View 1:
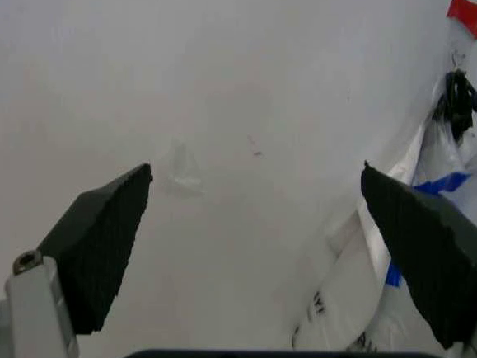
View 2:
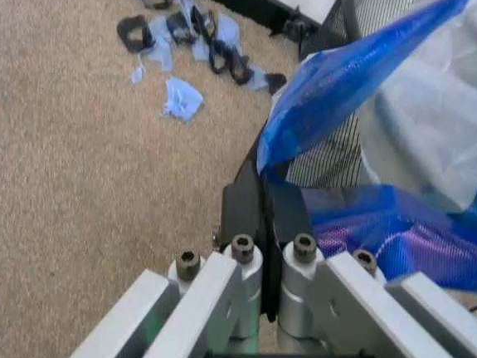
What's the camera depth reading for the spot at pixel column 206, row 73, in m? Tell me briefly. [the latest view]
About 0.475 m.
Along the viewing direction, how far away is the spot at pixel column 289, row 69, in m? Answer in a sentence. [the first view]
It's about 0.400 m away.
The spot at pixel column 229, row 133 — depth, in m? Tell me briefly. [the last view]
0.458 m from the camera.
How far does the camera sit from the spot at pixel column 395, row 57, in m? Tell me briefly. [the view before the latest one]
0.404 m, roughly.
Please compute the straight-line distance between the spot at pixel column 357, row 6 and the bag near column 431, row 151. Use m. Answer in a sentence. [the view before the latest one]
That's roughly 0.188 m.
